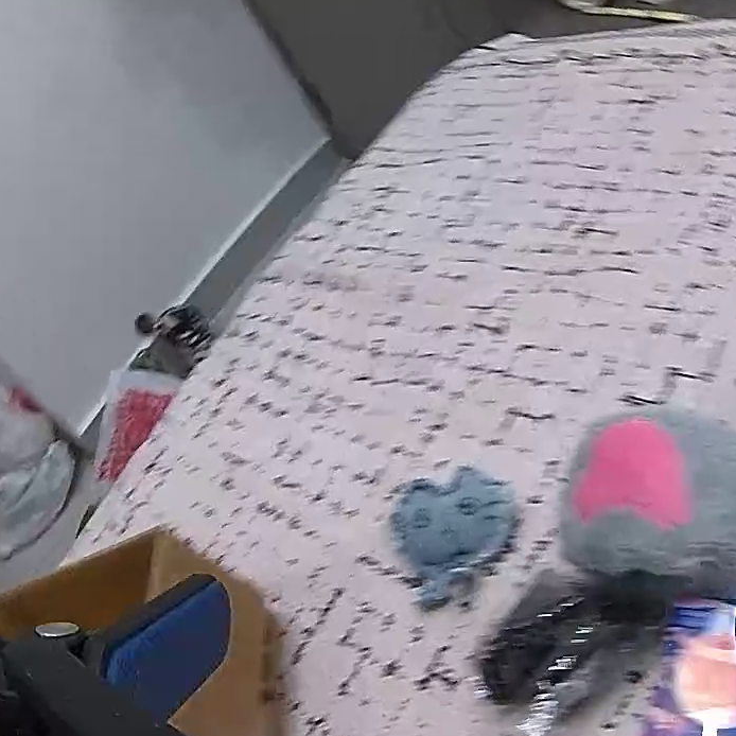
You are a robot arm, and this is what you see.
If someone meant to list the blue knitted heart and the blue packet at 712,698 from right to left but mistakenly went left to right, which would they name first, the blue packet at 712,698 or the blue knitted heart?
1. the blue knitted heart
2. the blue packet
1
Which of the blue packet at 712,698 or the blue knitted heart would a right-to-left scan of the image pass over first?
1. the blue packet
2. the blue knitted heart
1
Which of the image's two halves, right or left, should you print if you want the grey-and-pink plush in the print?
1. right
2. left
1
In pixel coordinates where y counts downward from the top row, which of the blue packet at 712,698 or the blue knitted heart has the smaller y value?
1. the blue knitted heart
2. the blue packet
1
